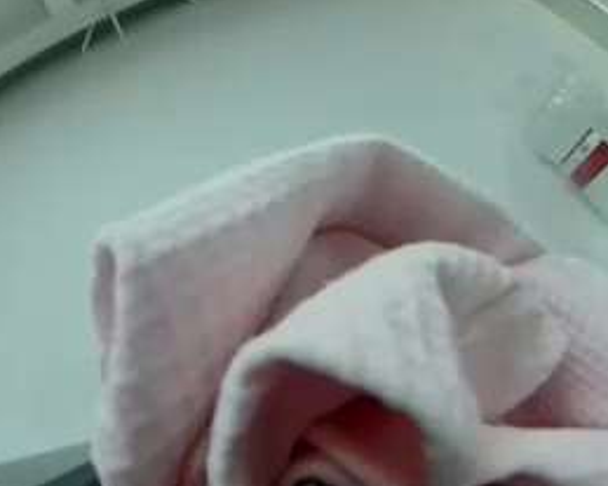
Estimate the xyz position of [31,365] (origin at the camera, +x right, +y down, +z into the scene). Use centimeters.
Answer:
(-68.5, 31.1, 70.2)

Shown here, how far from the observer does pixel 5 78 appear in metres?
1.176

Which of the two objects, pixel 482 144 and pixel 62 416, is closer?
pixel 62 416

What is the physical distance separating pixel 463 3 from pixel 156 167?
162.2 centimetres

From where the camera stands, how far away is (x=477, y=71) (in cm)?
128.0

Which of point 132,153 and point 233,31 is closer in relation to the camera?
point 132,153

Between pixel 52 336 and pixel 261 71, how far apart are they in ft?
3.597

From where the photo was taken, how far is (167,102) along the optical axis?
1.131 m

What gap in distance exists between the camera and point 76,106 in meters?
1.131

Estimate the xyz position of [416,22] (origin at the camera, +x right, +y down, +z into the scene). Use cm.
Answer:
(50.6, -92.8, 141.8)

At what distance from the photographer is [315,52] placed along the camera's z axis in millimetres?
1273

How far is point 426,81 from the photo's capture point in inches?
48.32

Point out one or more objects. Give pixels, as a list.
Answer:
- bunched cloth [451,360]

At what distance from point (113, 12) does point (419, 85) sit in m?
1.240

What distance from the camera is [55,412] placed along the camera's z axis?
2.155ft

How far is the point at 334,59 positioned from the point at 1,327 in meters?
1.406

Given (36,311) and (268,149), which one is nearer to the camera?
(36,311)

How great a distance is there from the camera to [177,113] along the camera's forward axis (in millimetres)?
1104
